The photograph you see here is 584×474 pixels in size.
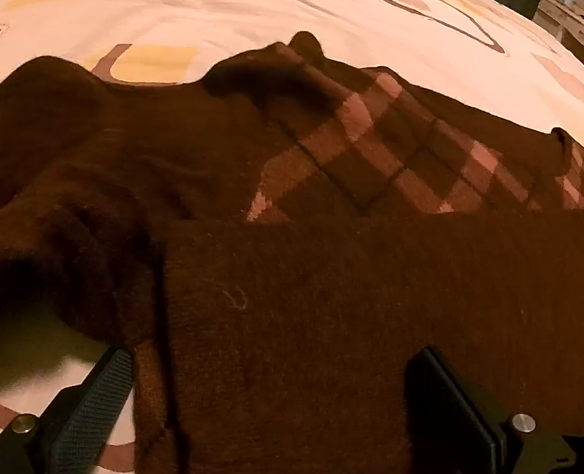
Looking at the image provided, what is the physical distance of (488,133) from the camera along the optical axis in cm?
20.5

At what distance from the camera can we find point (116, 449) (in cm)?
7.6

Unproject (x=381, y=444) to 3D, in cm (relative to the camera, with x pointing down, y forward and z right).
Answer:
(5.9, 8.4, 2.7)

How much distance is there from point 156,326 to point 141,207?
0.125 feet

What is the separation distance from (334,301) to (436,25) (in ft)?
1.531

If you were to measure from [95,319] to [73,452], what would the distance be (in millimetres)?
40

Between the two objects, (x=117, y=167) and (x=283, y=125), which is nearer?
(x=117, y=167)

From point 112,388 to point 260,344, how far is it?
44 mm

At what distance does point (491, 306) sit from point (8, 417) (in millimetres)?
176

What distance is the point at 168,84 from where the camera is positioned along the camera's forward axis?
0.183 m

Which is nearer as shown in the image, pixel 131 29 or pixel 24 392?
pixel 24 392

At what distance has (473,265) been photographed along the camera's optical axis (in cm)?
12.5

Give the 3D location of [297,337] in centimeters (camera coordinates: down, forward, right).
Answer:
(2.9, 9.7, 0.2)

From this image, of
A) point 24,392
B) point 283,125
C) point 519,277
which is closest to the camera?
point 24,392

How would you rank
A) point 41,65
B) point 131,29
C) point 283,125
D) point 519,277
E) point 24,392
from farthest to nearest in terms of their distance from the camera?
point 131,29 → point 283,125 → point 519,277 → point 41,65 → point 24,392

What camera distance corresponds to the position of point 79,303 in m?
0.083

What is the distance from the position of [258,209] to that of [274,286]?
0.112ft

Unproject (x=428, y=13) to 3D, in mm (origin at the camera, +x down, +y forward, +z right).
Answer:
(-347, 426, 216)

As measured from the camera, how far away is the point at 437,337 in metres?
0.105

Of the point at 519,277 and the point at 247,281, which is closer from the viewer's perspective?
the point at 247,281

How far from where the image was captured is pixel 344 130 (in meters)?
0.160

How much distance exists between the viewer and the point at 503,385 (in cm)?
9.9

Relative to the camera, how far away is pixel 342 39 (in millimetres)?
263
